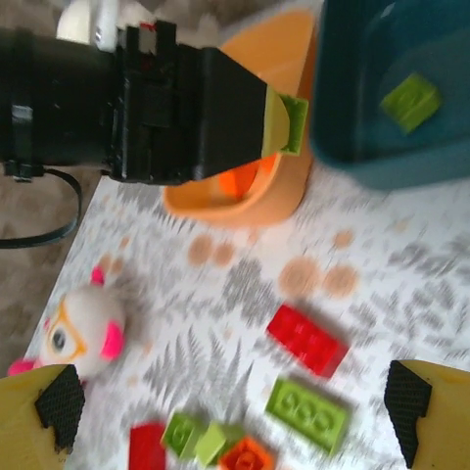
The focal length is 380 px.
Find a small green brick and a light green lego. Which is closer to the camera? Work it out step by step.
Small green brick: pixel (413, 102), depth ≈ 31.2 cm
Light green lego: pixel (319, 420), depth ≈ 28.2 cm
Compare the depths: 28.2 < 31.2
Answer: light green lego
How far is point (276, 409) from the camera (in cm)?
30.8
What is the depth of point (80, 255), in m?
0.67
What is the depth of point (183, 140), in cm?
16.9
